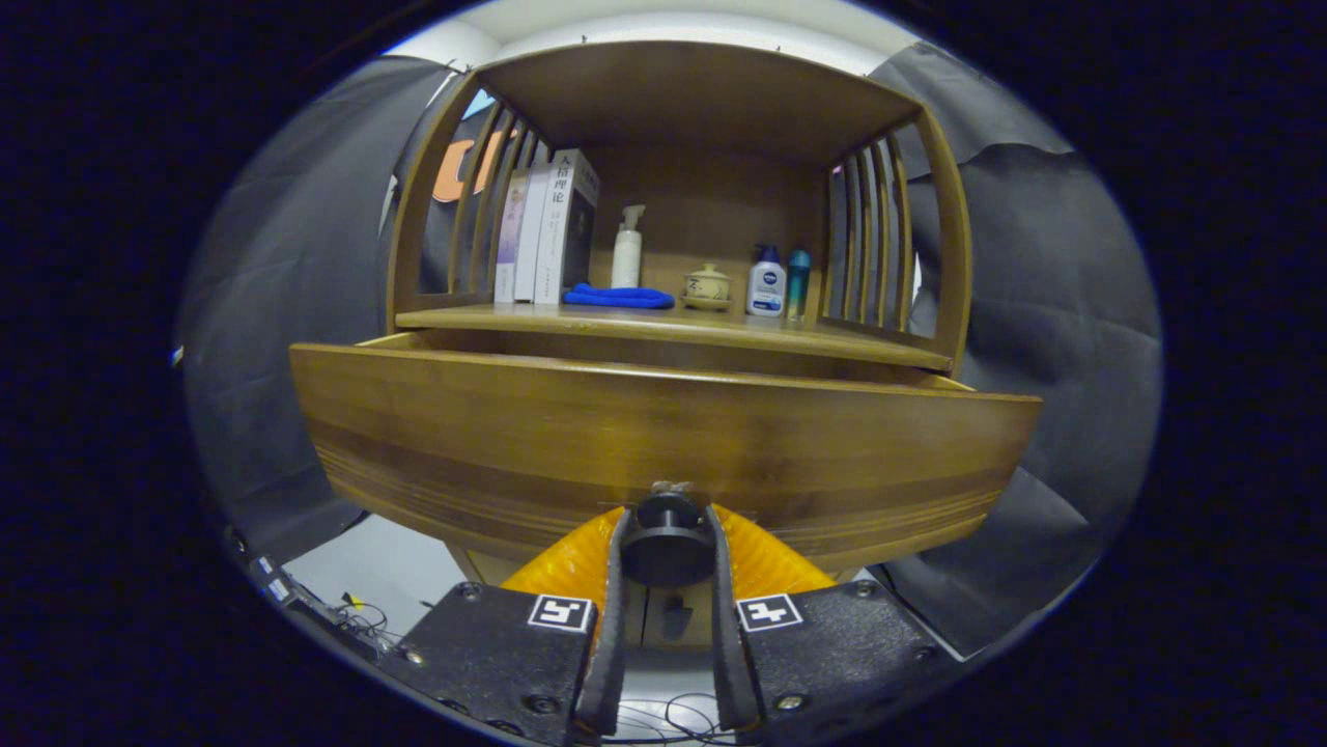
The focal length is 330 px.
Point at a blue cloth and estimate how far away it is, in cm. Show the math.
Location: (592, 297)
Endpoints: (567, 293), (673, 299)
Apparent size = √((673 - 567)² + (299 - 293)²) = 106 px
Actual size ≈ 14.5 cm
Distance from the camera = focal length · actual size / apparent size = 330 · 14.5 / 106 = 45.1 cm
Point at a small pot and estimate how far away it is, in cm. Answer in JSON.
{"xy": [707, 281], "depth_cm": 48.1}
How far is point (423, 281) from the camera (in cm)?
79.9
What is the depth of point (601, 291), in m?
0.43
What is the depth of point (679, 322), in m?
0.26
